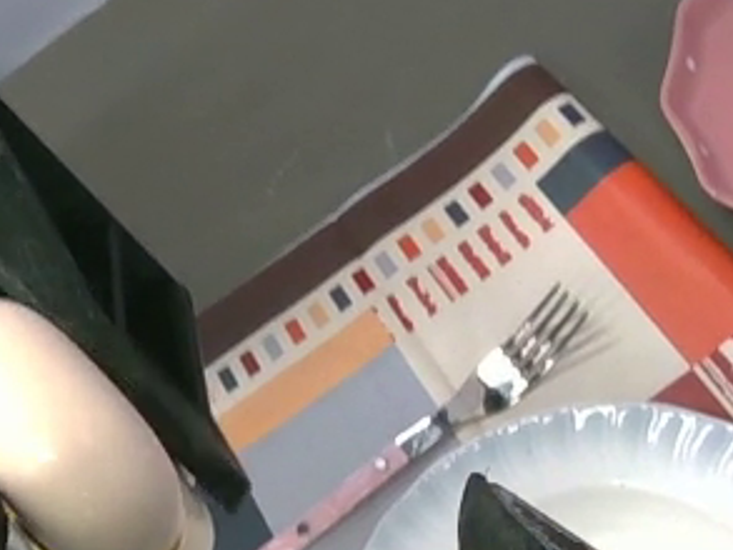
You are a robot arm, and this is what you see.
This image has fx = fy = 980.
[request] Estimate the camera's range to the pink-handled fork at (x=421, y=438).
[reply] 0.444 m, roughly.
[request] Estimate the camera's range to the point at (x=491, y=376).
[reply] 0.448 m, roughly.
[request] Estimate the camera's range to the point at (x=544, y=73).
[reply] 0.500 m, roughly.
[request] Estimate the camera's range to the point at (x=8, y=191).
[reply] 0.176 m, roughly.
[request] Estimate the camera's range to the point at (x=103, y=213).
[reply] 0.212 m, roughly.
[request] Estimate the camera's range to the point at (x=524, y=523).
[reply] 0.122 m, roughly.
